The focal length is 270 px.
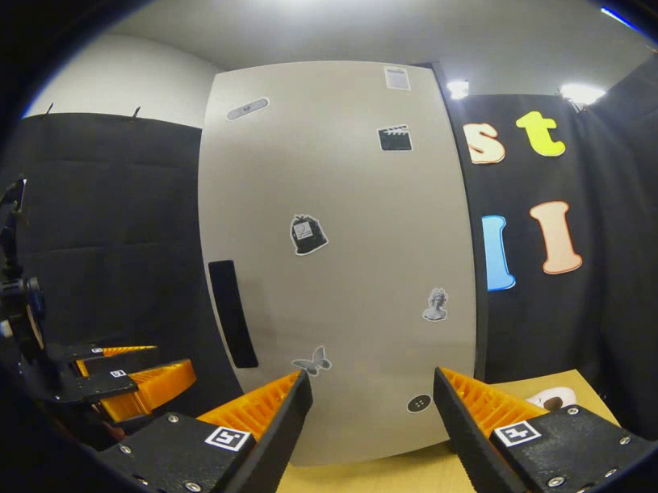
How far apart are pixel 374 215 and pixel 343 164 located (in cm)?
8.0

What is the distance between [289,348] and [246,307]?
0.08 m

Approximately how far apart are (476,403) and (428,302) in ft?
0.74

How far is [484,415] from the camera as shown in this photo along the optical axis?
0.08m

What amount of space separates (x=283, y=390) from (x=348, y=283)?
185 mm

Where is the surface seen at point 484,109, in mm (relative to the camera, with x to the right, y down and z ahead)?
(621, -676, 798)

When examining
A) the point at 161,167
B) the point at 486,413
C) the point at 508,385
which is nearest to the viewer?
the point at 486,413

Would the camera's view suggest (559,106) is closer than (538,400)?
No

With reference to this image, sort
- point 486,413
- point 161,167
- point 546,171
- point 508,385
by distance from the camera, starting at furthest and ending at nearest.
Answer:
point 161,167 → point 546,171 → point 508,385 → point 486,413

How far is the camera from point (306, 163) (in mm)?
295

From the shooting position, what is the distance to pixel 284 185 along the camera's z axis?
292mm

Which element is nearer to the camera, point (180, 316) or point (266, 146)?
point (266, 146)

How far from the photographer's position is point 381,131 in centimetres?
30.3

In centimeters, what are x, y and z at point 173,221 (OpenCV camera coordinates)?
(-60.7, -11.4, 87.1)

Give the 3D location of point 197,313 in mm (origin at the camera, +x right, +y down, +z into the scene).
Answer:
(-516, 280, 875)

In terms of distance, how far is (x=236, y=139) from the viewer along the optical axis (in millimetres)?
289

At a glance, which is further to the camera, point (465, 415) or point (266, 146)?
point (266, 146)

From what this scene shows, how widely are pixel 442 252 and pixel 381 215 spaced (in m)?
0.10

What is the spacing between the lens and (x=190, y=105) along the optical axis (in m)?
1.11

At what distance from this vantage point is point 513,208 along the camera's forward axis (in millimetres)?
705

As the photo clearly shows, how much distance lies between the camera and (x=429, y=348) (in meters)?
0.30

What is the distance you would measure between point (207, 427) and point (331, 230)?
25.4 centimetres

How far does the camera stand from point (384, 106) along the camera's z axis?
0.30 meters
